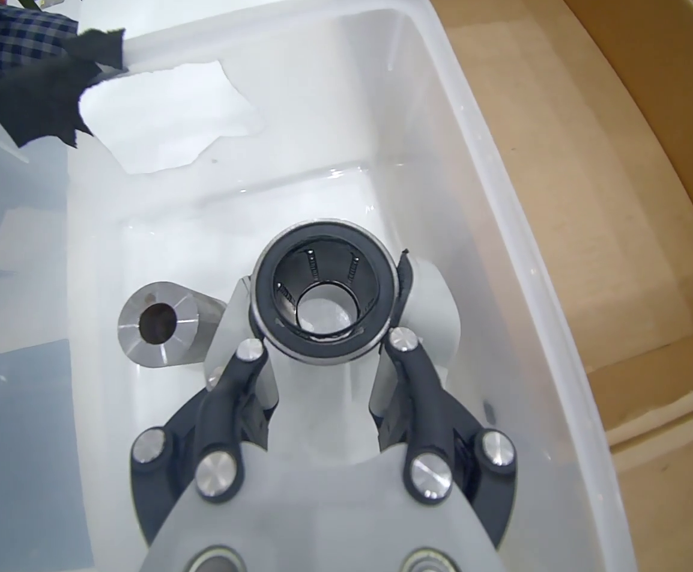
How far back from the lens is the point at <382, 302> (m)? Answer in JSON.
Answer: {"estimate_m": 0.104}
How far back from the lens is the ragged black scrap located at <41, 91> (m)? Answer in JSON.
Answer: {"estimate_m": 0.096}
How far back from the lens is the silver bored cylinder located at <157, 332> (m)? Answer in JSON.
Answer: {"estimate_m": 0.126}
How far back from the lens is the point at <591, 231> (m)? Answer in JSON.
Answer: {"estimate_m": 0.181}
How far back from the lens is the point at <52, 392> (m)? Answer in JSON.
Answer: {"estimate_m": 0.158}
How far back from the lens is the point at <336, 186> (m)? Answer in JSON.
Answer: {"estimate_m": 0.189}
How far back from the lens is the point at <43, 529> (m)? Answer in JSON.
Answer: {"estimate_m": 0.142}
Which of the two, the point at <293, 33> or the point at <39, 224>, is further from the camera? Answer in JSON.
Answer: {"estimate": "point at <39, 224>"}
